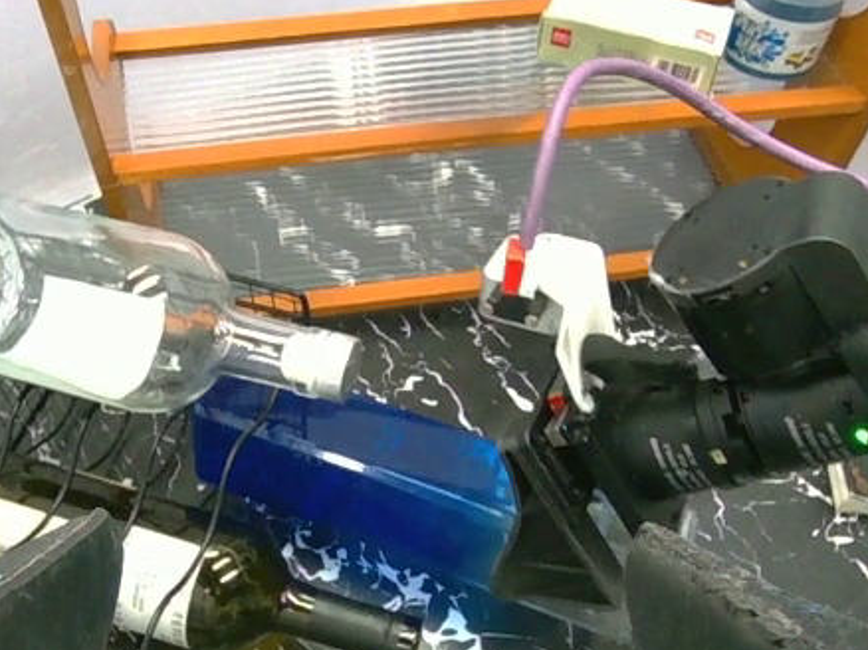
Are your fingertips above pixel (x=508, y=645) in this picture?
yep

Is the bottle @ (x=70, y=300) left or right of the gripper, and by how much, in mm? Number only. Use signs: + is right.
-152

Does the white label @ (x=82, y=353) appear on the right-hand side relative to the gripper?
nope

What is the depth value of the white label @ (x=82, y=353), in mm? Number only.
425

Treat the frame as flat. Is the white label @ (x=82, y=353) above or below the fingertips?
above

